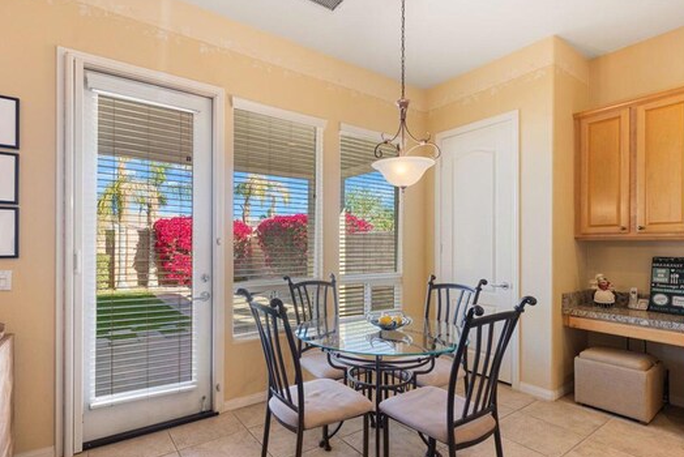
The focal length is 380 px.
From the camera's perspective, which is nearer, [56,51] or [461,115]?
[56,51]

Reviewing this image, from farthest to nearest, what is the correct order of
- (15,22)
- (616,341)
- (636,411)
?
(616,341) > (636,411) > (15,22)

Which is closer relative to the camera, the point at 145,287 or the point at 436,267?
the point at 145,287

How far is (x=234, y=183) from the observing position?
2.91m

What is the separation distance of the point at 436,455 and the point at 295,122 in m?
2.70

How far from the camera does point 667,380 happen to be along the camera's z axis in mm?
3189

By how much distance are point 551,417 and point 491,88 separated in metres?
2.89

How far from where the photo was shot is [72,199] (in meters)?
2.21

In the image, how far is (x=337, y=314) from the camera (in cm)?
324

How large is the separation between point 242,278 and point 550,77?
3043 millimetres

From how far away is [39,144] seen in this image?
83.9 inches

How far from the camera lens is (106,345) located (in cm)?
237

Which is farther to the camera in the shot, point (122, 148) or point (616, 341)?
point (616, 341)

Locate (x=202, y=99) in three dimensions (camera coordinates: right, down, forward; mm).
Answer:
(-1054, -963, 2810)

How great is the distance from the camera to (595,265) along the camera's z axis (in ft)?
11.9

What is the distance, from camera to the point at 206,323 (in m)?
2.76

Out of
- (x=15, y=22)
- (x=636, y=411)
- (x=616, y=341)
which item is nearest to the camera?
(x=15, y=22)

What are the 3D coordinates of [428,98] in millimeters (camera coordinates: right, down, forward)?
(960, -1450, 4329)

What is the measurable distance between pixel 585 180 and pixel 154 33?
3660 mm

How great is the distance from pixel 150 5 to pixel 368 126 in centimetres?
206

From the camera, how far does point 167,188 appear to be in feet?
8.62

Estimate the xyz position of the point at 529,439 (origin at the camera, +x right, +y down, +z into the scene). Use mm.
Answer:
(1257, 1429, 2549)

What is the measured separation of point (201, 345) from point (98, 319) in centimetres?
72
